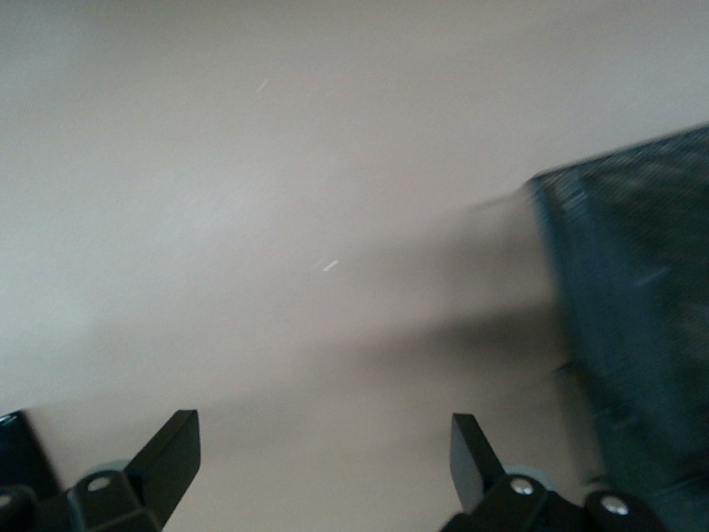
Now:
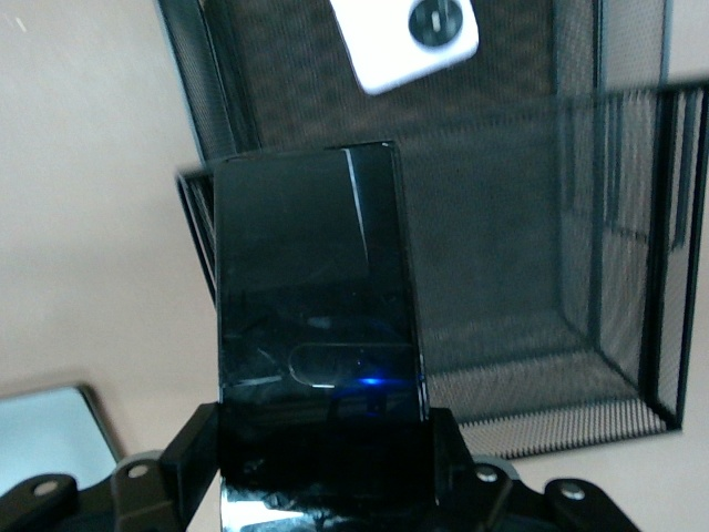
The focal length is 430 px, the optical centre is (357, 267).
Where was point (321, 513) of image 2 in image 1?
out of view
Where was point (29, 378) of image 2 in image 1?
out of view
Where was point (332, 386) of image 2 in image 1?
out of view
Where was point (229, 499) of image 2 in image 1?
moved
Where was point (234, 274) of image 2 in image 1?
moved
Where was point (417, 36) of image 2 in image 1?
out of view
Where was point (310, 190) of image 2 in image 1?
out of view
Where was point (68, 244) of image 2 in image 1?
[350, 481]
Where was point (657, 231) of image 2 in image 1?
out of view
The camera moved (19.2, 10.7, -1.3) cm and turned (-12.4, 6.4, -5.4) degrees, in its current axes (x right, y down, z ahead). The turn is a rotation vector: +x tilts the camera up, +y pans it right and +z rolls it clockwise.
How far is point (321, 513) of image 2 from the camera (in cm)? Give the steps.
Match in image 1: out of view, so can't triangulate
Estimated depth ≈ 14.3 cm
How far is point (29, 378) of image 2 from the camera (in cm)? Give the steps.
Match in image 1: out of view, so can't triangulate
Estimated depth ≈ 40.5 cm
